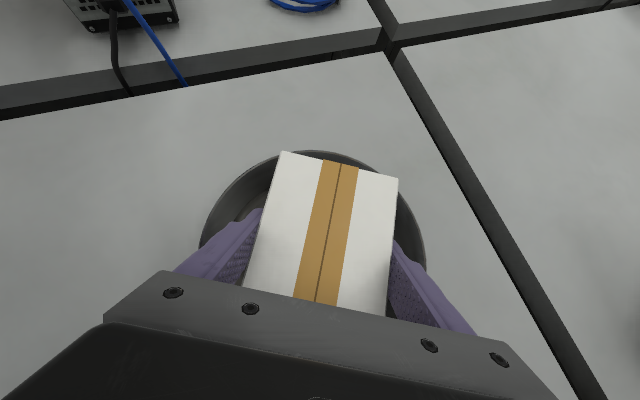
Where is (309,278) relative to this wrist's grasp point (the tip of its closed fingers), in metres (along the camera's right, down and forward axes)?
(-0.008, 0.019, -0.042)

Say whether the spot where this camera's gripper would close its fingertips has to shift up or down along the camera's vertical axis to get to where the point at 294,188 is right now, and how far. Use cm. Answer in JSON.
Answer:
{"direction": "up", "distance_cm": 3.7}

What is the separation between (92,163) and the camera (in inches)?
9.11

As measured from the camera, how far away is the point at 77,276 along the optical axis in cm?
20.0

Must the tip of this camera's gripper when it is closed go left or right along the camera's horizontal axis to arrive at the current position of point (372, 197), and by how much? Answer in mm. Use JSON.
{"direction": "right", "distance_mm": 35}

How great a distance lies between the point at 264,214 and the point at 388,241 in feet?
0.274

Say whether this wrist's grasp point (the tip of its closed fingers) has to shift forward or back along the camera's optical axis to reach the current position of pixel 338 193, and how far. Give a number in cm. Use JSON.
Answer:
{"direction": "back", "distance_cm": 2.2}

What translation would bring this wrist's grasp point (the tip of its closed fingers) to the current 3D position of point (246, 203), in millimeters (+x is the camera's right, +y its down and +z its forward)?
(-75, -26, 48)

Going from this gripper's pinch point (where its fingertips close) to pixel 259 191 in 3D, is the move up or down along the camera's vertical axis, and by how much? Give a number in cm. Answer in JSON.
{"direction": "up", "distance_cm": 3.8}

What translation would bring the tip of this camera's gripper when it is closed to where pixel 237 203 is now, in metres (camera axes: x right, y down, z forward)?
(-0.077, -0.026, 0.028)

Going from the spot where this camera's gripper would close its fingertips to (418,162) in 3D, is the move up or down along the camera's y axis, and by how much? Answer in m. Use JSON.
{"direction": "up", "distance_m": 0.074}

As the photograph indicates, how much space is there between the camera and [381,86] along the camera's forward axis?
310mm

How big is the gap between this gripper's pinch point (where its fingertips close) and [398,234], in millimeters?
82

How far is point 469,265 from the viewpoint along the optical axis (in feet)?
0.814

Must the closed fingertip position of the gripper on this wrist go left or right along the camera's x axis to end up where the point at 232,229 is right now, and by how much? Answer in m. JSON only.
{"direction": "left", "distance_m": 0.051}

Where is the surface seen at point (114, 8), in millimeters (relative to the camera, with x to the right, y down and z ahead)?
(-203, -189, 231)

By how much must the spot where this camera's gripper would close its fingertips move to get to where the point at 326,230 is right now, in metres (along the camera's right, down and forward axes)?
(0.002, -0.009, -0.031)

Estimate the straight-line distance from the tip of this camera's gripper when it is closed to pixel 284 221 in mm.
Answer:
44

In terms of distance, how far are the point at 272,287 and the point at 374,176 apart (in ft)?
0.332

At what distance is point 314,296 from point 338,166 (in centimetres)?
8.8
